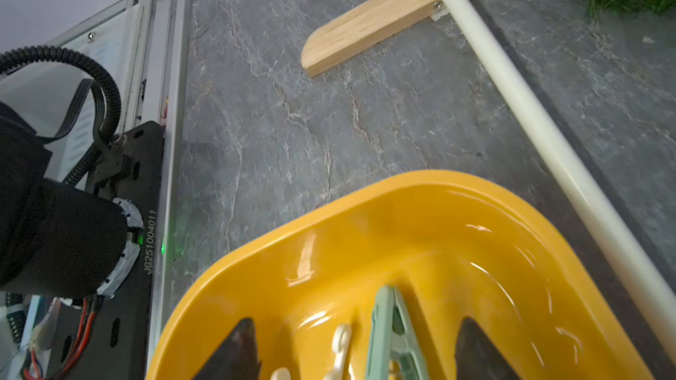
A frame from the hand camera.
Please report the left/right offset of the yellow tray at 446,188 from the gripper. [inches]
I'd say 1.3in to the right.
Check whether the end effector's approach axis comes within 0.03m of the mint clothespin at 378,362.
No
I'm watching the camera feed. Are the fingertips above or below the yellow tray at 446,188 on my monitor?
In the photo, the fingertips are below the yellow tray at 446,188.
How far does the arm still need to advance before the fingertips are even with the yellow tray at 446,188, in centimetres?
4.8cm ahead.
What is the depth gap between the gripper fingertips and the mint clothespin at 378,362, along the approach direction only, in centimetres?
The mint clothespin at 378,362 is 2.8cm ahead.
